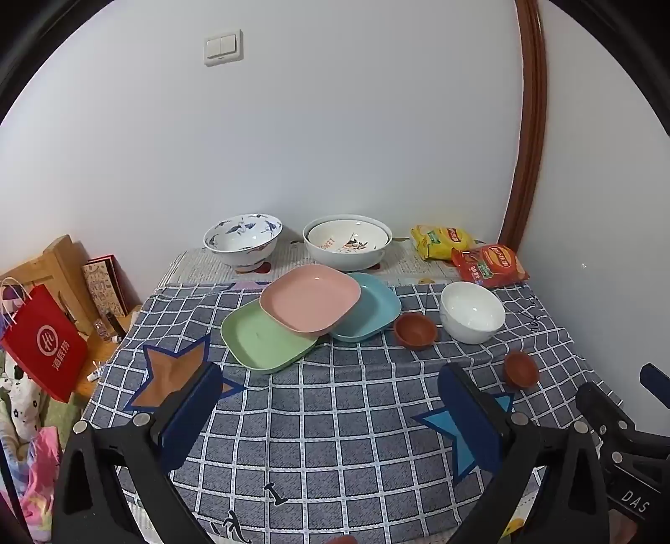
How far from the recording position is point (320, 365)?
0.356m

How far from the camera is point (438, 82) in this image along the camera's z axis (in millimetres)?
433

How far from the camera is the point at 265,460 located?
9.87 inches

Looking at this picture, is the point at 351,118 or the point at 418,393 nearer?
the point at 418,393

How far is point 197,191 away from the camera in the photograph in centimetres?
56.1

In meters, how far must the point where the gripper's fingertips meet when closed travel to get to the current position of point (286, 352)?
0.262

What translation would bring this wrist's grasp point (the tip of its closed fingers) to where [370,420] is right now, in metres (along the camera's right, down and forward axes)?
(0.052, 0.131, 0.169)

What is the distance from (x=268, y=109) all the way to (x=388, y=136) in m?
0.290

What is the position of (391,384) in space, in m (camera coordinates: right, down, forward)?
(0.085, 0.130, 0.339)

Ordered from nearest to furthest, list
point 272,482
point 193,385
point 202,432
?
point 193,385, point 272,482, point 202,432

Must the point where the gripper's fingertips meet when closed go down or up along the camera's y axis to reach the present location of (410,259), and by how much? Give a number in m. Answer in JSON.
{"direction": "up", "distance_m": 0.112}

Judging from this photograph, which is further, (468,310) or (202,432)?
(468,310)

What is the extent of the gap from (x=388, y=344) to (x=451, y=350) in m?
0.108

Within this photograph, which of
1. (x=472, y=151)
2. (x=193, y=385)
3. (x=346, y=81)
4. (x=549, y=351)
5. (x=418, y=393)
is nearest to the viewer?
(x=193, y=385)

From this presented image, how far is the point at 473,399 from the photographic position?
7.6 cm

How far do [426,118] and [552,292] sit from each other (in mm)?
582

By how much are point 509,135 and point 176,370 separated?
3.159ft

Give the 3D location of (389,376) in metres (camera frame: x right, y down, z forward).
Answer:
(0.082, 0.119, 0.343)

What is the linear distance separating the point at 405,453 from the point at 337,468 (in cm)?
8.5

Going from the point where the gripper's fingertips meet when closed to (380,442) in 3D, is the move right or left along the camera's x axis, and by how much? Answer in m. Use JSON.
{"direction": "right", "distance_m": 0.061}

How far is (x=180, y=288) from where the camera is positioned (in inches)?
19.73

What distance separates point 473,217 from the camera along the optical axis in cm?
66.9

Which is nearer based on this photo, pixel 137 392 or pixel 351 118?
pixel 137 392

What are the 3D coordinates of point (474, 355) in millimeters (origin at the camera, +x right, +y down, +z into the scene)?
(231, 103, 360)

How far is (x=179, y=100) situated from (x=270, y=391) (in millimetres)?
661

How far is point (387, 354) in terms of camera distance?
383mm

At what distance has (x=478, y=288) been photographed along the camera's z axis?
425 millimetres
